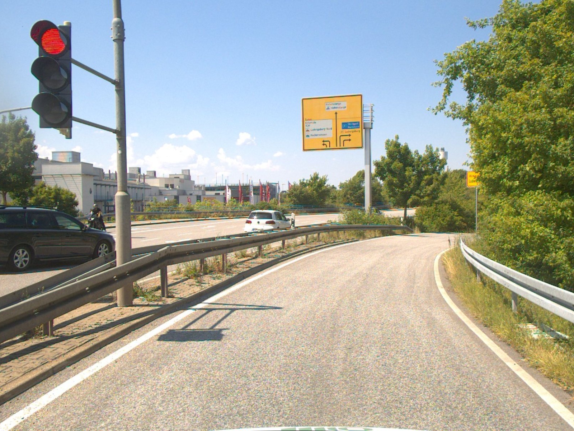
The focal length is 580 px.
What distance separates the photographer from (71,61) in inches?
272

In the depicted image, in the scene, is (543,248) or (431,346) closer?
(431,346)

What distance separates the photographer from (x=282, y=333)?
24.1 ft

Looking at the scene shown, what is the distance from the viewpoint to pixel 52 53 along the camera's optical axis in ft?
21.8

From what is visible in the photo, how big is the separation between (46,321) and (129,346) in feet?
3.00

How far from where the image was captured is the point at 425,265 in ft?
58.7

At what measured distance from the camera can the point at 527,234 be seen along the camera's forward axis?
1026 centimetres

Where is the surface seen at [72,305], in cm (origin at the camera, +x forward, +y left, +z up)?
(669, 246, -99)

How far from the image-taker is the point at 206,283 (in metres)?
11.6

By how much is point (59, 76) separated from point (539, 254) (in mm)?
8461

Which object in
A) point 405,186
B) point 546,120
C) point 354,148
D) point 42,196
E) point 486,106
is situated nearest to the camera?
point 546,120

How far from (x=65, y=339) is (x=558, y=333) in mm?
6037

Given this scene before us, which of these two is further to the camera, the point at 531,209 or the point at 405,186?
the point at 405,186

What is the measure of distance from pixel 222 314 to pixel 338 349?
8.16 ft

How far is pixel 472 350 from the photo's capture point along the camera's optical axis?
22.3ft

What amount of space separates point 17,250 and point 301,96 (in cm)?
2838

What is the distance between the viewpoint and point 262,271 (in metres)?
14.9

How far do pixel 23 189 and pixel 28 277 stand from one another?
32624mm

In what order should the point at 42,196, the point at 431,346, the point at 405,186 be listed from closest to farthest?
the point at 431,346, the point at 405,186, the point at 42,196

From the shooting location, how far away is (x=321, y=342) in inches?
276

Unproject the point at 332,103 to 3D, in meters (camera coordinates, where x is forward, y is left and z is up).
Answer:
(39.44, -3.07, 7.30)

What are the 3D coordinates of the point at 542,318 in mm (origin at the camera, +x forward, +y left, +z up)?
(8201, -3636, -1392)

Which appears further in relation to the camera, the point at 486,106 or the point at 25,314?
the point at 486,106
